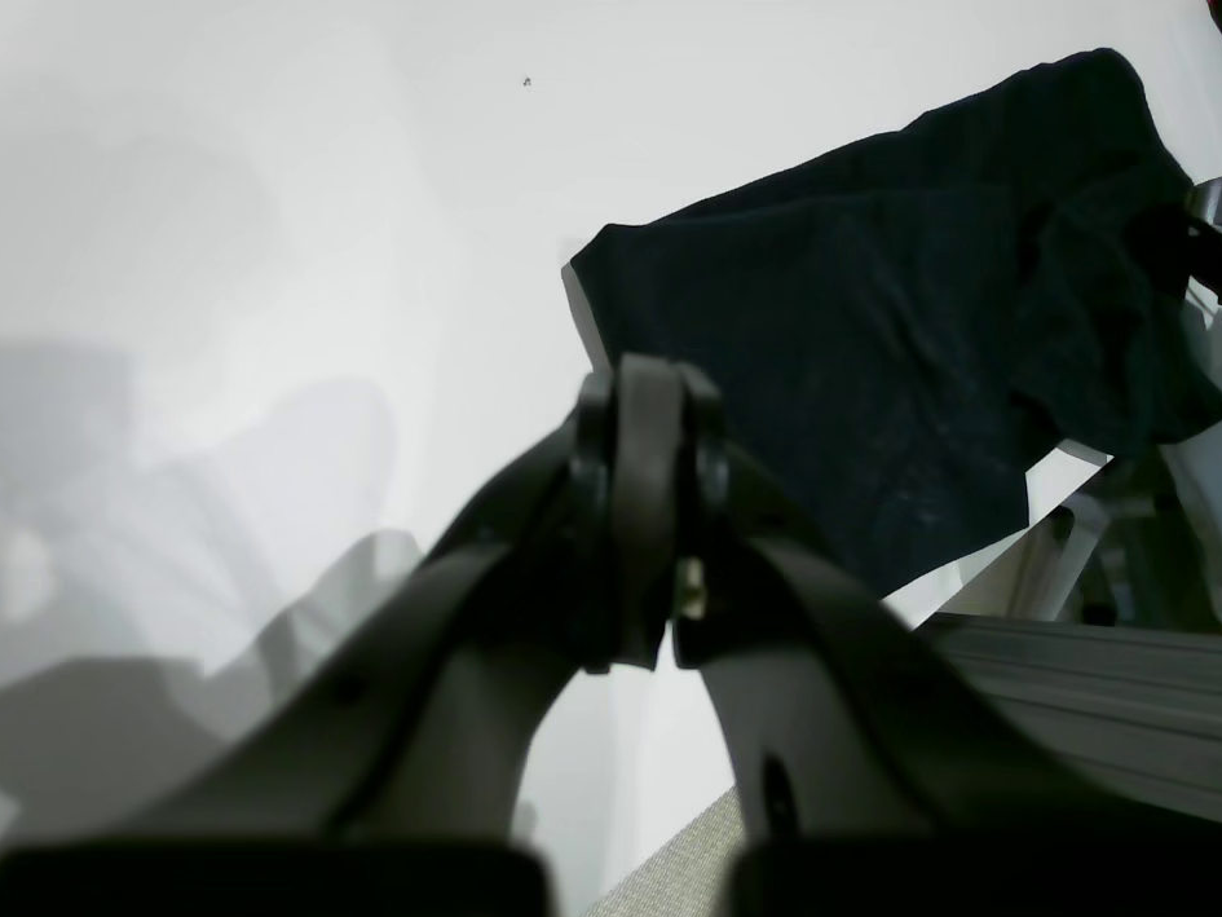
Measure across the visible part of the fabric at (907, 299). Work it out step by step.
Actual span ≈ 23.2 cm
Edge pixels: (850, 143), (996, 539)
Apparent span = √((996 - 850)² + (539 - 143)²) = 422 px
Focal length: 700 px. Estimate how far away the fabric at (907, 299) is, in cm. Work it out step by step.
Depth = focal length × actual span / apparent span = 700 × 23.2 / 422 = 38.5 cm
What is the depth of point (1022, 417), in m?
0.43
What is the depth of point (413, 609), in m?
0.07
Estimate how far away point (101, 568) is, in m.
0.21
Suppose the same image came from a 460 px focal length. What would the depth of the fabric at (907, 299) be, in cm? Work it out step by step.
Depth = focal length × actual span / apparent span = 460 × 23.2 / 422 = 25.3 cm
